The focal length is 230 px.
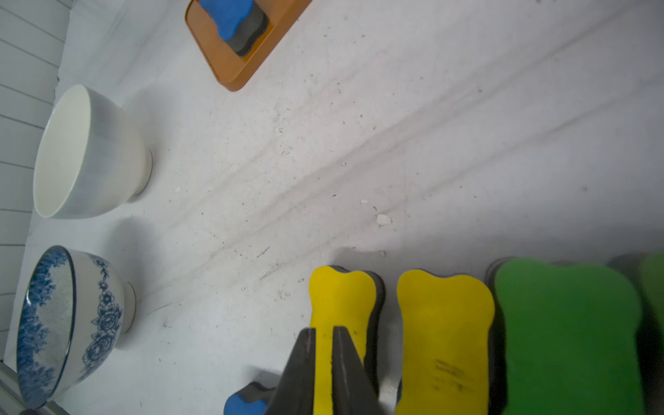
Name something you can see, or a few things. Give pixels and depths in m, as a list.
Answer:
- yellow eraser [339,298]: 0.120 m

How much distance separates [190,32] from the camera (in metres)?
0.27

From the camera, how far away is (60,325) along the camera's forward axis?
0.760 feet

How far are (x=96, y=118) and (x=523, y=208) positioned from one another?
310 millimetres

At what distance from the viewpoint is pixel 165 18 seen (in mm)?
298

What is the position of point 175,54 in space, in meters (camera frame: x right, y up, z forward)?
(-0.174, 0.168, 0.274)

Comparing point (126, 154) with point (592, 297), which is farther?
point (126, 154)

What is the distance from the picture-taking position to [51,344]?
22.1 centimetres

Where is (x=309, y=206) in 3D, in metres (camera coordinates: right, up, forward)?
(-0.010, 0.001, 0.160)

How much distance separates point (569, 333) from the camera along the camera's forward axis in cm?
8.2

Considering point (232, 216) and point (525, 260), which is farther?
point (232, 216)

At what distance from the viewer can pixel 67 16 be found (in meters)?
0.52

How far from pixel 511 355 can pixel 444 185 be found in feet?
0.24

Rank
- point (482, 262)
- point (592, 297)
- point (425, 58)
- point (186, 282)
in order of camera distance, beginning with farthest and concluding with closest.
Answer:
point (186, 282) → point (425, 58) → point (482, 262) → point (592, 297)

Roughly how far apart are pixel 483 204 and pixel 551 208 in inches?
1.00

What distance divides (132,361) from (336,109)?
0.29 m

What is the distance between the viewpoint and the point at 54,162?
24.8 cm

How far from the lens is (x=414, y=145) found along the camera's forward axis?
0.442 ft
